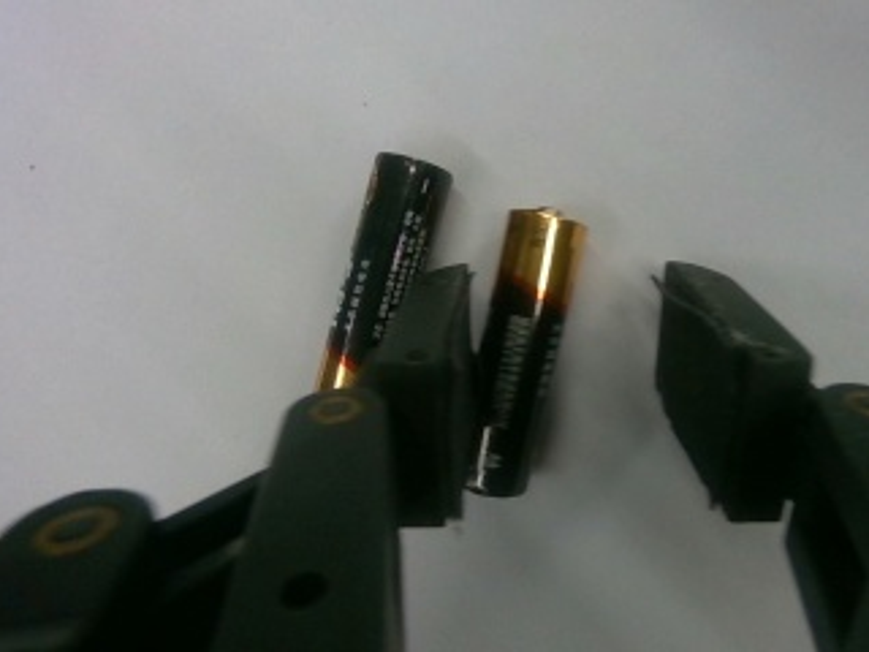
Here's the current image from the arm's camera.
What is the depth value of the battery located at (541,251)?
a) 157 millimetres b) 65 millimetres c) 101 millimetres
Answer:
c
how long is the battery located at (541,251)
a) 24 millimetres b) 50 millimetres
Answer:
b
